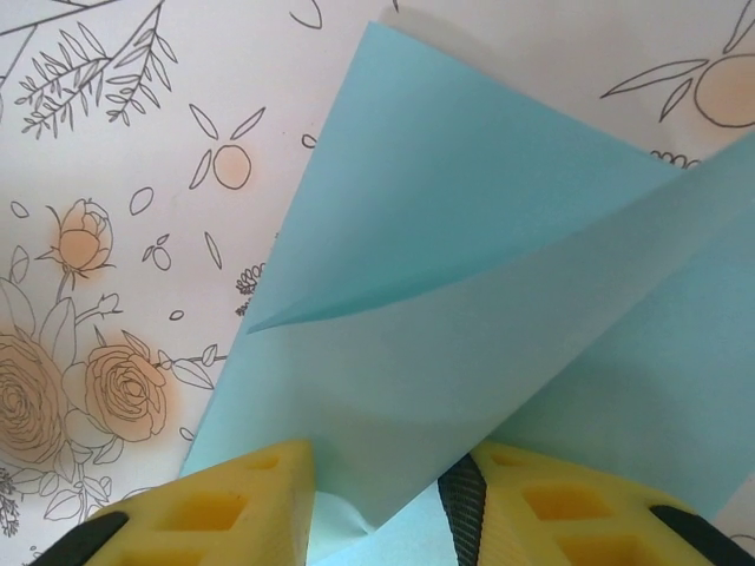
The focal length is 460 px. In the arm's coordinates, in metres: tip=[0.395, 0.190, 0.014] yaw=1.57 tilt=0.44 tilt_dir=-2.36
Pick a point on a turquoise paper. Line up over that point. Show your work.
Turquoise paper: at (470, 235)
Going straight down, the gripper lands at: (389, 454)
Error right in the picture ≈ 0.016 m
Error up in the picture ≈ 0.044 m
Picture right, in the arm's axes = (cos(yaw), sin(yaw)) = (cos(1.57), sin(1.57)) = (0.001, 1.000)
Picture up, in the arm's axes = (-sin(yaw), cos(yaw)) = (-1.000, 0.001)
Move = error right × picture right + error up × picture up = 0.016 × (0.001, 1.000) + 0.044 × (-1.000, 0.001) = (-0.044, 0.016) m
New position = tip + move = (0.395, 0.190) + (-0.044, 0.016) = (0.351, 0.206) m
Length of the move = √((-0.044)² + 0.016²) = 0.047 m
Already lined up (within 0.02 m)? 0.047 ≥ 0.02, so no
